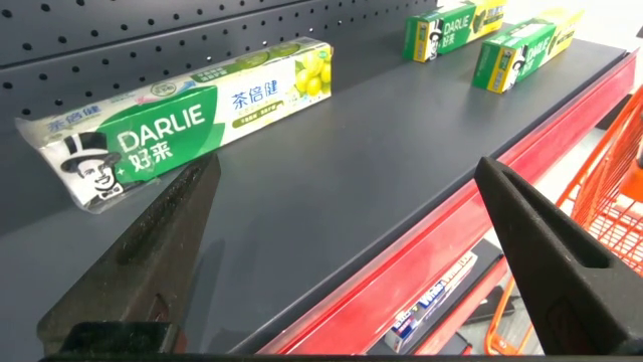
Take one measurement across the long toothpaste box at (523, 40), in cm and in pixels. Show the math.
True size ≈ 5.5 cm
Edge pixels: (513, 26), (541, 65)
Size in the image = √((541 - 513)² + (65 - 26)²) = 48 px
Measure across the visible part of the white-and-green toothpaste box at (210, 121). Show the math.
True size ≈ 22.6 cm
Edge pixels: (52, 167), (330, 87)
Size in the image = √((330 - 52)² + (167 - 87)²) = 289 px
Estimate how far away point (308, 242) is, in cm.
19.7
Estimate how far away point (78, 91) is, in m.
0.305
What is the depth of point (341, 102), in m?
0.318
